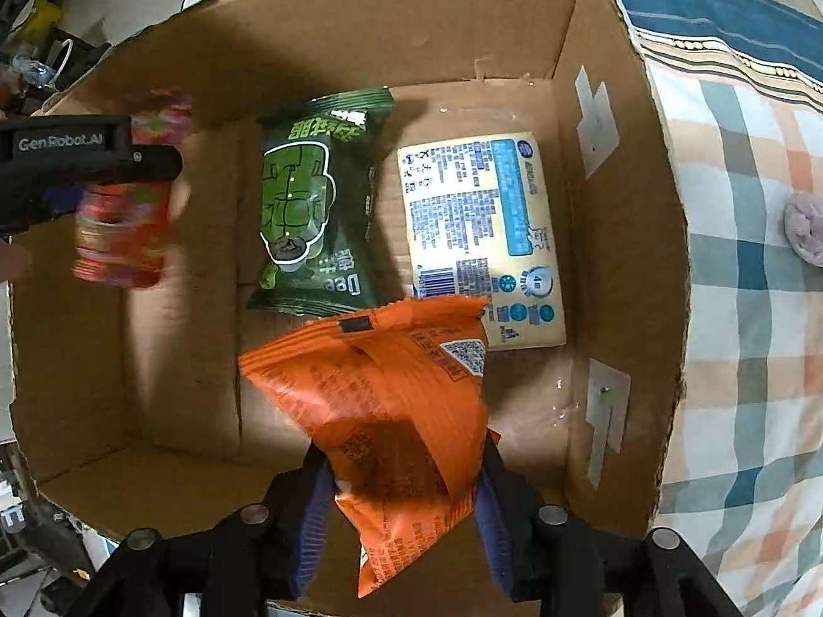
**Is the cream tissue pack more than 2.7 centimetres wide, edge to edge? Return JSON.**
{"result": true}

**Hey, which is nearer the camera, the green snack bag near 310,207 or the orange snack bag near 385,404? Return JSON.**
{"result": "orange snack bag"}

